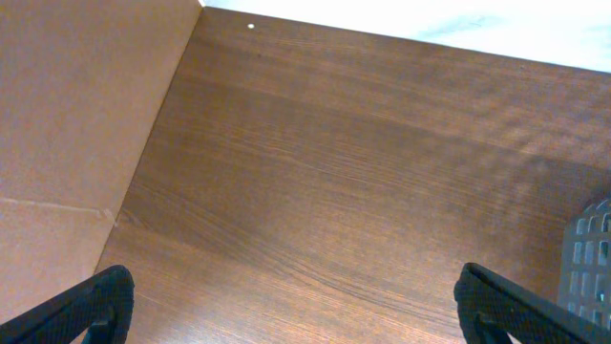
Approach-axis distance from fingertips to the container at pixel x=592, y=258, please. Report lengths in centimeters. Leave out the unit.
19.5
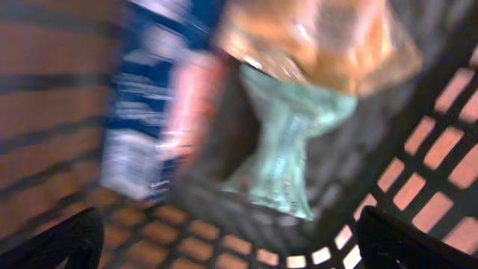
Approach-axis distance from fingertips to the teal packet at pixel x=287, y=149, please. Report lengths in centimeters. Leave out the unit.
8.6
